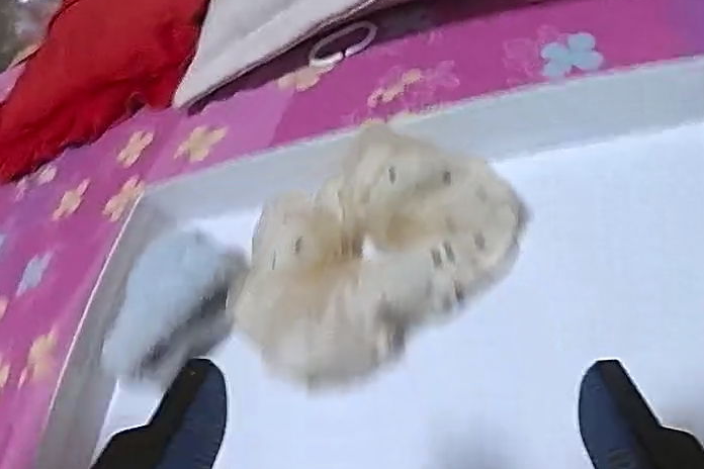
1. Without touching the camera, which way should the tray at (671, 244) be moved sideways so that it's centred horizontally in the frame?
left
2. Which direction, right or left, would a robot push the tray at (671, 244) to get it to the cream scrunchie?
left
